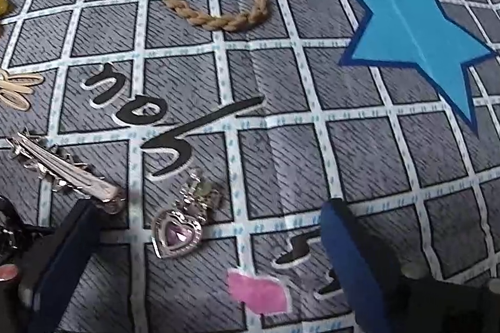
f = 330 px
Input: If the arm must stay on the far side of the blue star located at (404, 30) from the silver heart pendant, which side of the blue star should it be on, right or left?
Output: right
Input: If the camera moved only as far as the silver heart pendant is away, would it still fall short of the blue star?
Output: yes
Input: Assuming the silver heart pendant and the blue star were identical in real size, which would cover fewer pixels, the silver heart pendant or the blue star?
Output: the blue star
Input: Moving the blue star the least distance sideways to touch a side border, which border, left or right, would it touch?
Output: right
Input: Reading the photo as a north-up map, which of the silver heart pendant or the blue star would you reach first when walking in from its northern edge?
Output: the blue star
